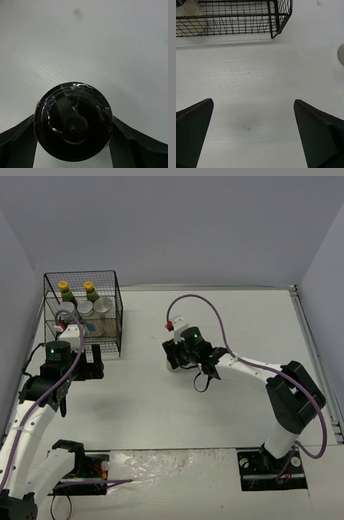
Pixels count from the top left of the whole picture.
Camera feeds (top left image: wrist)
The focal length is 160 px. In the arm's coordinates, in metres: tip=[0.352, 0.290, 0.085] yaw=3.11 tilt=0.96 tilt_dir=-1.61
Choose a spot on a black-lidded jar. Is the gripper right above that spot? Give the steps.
Black-lidded jar: at (73, 120)
Going straight down, the gripper lands at: (72, 118)
Gap right in the image ≈ 0.001 m
Gap up in the image ≈ -0.001 m
Image right, in the arm's axes = (cos(yaw), sin(yaw)) = (cos(3.11), sin(3.11)) = (-1.000, 0.032)
Image up, in the arm's axes = (-sin(yaw), cos(yaw)) = (-0.032, -1.000)
Move = gap right × image right + gap up × image up = 0.001 × (-1.000, 0.032) + (-0.001) × (-0.032, -1.000) = (-0.001, 0.001) m
Goal = tip + move = (0.352, 0.290) + (-0.001, 0.001) = (0.351, 0.291) m
Length of the move = √((-0.001)² + 0.001²) = 0.001 m
Lined up (within 0.02 m)? 0.001 < 0.02, so yes
